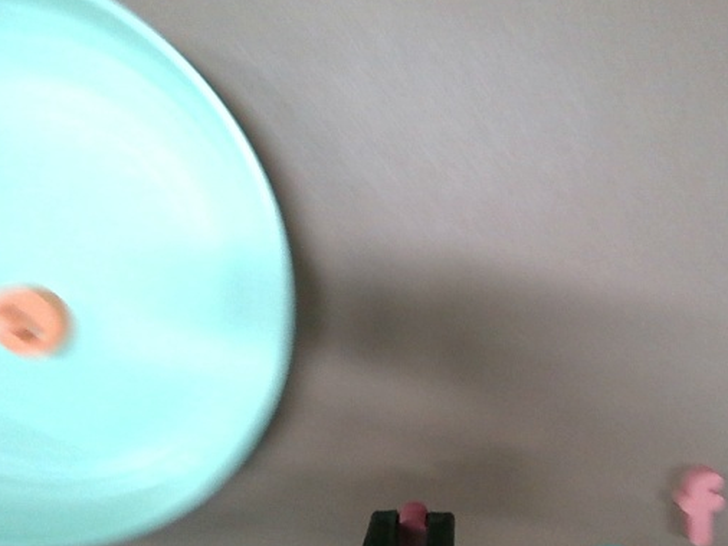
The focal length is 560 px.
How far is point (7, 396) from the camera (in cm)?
21.0
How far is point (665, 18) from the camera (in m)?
0.191
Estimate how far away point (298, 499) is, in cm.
23.0
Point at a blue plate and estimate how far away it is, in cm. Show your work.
Location: (130, 203)
Edge pixels: (137, 19), (137, 533)
Apparent size = 533 - 19 = 514 px
Physical size: about 17.3 cm
Distance = focal length * physical size / apparent size = 560 * 17.3 / 514 = 18.8 cm
